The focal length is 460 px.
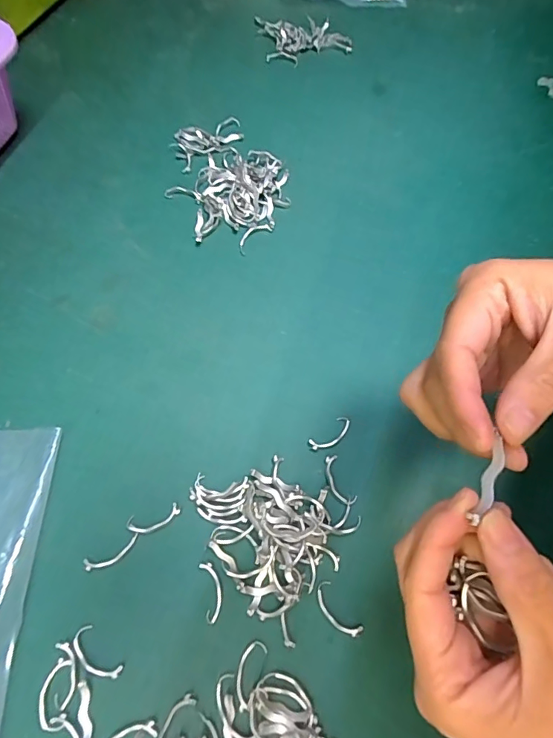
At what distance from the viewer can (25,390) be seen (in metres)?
0.325

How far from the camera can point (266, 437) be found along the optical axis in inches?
12.36

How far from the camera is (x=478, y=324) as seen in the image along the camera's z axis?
0.180 metres

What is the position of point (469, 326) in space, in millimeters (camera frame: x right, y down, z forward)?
(75, -16, 180)

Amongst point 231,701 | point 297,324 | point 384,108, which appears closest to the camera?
point 231,701

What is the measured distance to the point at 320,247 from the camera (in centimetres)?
39.3

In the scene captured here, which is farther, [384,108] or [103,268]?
[384,108]

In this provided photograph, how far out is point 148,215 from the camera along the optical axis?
400 mm

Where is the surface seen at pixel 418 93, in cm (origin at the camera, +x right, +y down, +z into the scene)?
(14.9, -28.8, 48.3)

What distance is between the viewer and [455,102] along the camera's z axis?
469 mm

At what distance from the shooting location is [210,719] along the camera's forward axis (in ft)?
0.808

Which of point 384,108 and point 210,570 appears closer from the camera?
point 210,570

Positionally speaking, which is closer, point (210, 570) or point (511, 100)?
point (210, 570)

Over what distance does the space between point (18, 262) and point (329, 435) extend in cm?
28.3

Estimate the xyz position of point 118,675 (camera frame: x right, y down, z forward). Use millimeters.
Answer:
(-86, 168, 253)

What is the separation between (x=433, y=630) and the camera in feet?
0.530

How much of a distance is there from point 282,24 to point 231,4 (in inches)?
2.88

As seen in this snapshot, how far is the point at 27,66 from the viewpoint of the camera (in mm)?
470

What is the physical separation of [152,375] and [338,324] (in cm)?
14.5

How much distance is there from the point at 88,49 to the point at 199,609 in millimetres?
553

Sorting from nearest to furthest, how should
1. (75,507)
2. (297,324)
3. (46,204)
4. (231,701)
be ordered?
(231,701), (75,507), (297,324), (46,204)

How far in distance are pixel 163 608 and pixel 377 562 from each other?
0.429ft

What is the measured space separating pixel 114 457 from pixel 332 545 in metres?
0.154
